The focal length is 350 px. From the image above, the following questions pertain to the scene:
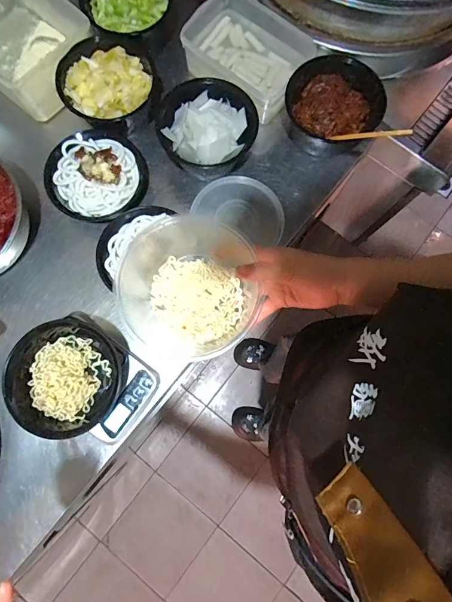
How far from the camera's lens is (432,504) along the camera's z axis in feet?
0.636

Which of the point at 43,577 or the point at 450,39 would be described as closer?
the point at 450,39

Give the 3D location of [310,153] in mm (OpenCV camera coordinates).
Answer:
(163, -287, 681)

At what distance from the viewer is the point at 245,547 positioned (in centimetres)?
131.9

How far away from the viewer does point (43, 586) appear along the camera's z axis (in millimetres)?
1185

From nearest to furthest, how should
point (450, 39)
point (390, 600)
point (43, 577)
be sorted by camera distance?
point (390, 600) → point (450, 39) → point (43, 577)

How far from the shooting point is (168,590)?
50.27 inches

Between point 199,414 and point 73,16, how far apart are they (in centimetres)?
125.6

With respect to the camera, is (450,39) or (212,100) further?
(450,39)

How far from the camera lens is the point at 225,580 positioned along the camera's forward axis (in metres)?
1.298

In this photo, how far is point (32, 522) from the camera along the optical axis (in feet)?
4.025

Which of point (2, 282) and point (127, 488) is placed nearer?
point (2, 282)

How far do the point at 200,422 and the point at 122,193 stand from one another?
1041 mm

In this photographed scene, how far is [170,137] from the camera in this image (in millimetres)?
604

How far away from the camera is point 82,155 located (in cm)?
62.7

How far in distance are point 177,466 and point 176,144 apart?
1188mm

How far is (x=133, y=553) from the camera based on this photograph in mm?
1287

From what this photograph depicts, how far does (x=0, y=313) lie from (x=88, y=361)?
0.198 metres

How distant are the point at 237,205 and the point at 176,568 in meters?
1.348

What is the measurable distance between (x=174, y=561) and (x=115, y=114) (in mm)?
1466

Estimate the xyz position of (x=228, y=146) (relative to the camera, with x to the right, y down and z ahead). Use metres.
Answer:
(0.003, -0.271, 0.610)

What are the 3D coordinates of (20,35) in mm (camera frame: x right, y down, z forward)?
(-421, -545, 710)

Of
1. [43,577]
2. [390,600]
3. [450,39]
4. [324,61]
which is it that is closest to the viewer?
[390,600]
